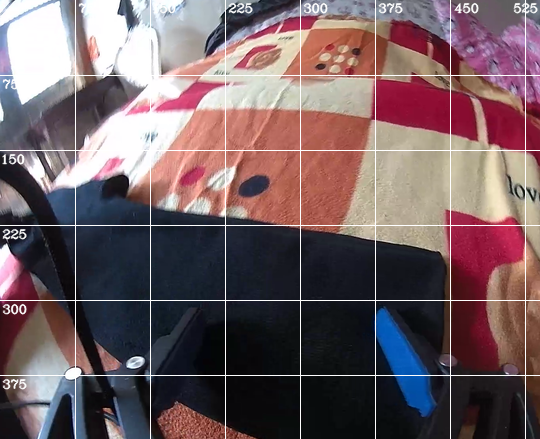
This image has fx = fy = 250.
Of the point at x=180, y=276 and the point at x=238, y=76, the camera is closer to the point at x=180, y=276.
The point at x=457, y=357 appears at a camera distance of 8.4 cm.
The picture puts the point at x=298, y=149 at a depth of 24.1 cm.
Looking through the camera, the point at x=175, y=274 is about 14.3 cm away.
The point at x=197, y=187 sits 23.7 cm from the camera.
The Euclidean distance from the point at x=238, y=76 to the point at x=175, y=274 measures 65.1 cm.
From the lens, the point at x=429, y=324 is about 8.9 cm away.
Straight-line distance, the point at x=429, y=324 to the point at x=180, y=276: 14.1 cm.
